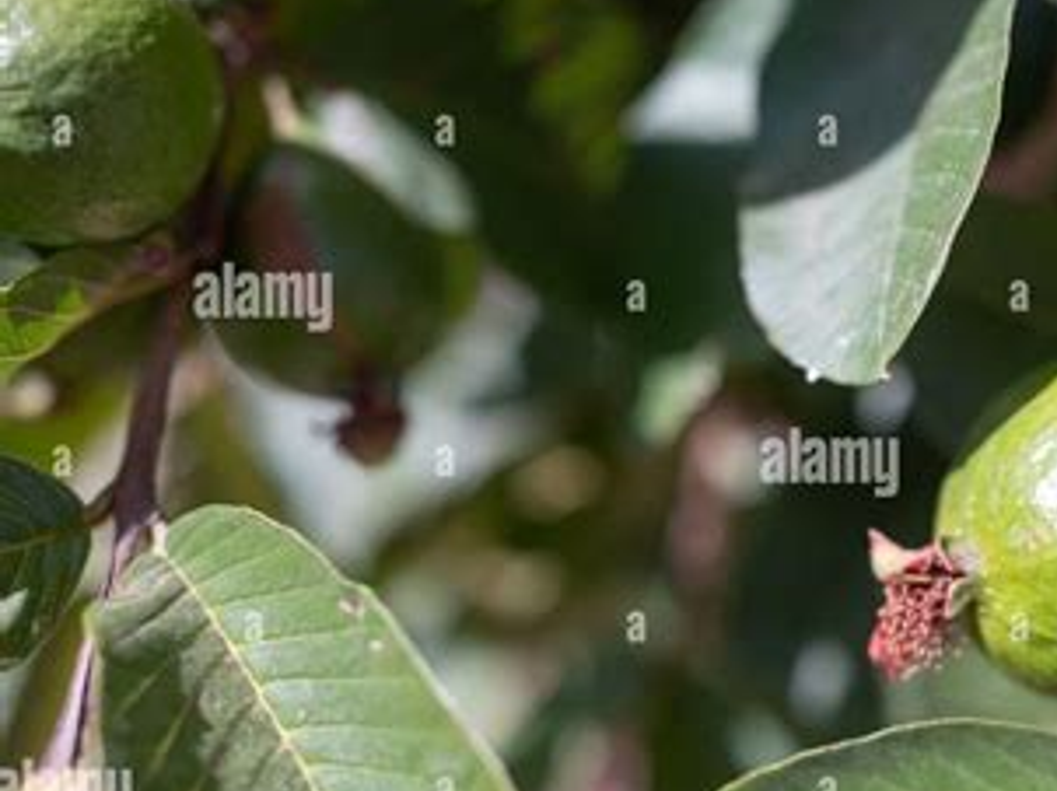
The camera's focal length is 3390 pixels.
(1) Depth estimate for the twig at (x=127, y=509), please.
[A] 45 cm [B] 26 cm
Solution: [A] 45 cm
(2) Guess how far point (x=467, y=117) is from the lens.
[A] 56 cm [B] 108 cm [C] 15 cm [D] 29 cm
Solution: [A] 56 cm
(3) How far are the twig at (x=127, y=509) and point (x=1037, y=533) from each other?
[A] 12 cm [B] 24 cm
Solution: [A] 12 cm
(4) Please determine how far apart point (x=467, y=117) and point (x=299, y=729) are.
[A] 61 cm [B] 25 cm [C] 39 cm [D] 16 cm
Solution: [D] 16 cm
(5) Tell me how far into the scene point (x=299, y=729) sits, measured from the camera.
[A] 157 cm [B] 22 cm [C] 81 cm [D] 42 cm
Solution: [D] 42 cm
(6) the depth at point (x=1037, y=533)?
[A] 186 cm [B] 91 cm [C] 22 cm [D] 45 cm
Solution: [D] 45 cm
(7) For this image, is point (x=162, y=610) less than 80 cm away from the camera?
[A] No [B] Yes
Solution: [B] Yes
